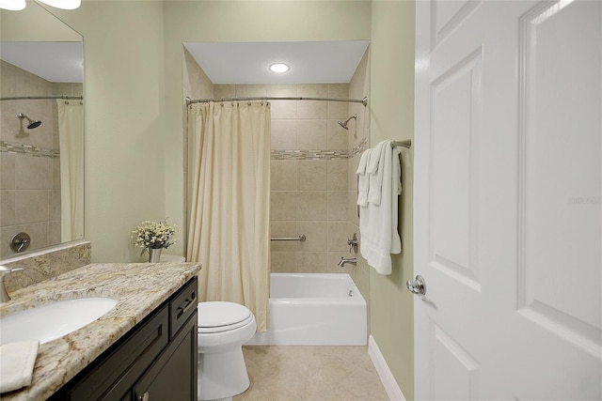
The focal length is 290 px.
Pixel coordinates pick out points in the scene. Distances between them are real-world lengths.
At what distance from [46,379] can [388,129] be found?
181cm

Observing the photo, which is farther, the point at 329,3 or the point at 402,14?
the point at 329,3

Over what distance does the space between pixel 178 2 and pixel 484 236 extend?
2679mm

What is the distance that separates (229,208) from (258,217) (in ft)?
0.77

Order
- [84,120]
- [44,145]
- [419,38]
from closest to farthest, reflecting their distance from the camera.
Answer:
[419,38]
[44,145]
[84,120]

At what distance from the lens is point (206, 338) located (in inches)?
63.9

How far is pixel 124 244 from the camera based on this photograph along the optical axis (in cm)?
180

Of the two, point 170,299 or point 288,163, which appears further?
point 288,163

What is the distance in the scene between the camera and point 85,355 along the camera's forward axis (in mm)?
617

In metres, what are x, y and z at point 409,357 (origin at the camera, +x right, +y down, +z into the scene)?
(0.55, 0.79, 1.48)

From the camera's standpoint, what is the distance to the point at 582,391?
1.51 feet

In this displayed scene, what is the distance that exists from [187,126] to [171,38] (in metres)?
0.68

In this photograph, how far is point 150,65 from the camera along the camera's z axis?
6.82ft

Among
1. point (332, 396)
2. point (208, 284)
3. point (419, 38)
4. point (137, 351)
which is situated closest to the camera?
point (137, 351)

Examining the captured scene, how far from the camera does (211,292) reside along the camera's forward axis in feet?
7.49

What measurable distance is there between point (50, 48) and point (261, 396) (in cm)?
208

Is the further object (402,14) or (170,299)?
(402,14)

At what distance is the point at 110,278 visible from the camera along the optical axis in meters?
1.16

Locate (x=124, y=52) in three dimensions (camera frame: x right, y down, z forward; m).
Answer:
(-1.06, -0.90, 1.77)

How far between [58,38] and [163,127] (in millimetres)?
961

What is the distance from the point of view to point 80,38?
4.72 ft

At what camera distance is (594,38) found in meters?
0.46

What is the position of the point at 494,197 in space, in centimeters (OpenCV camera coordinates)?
(43, -1, 65)
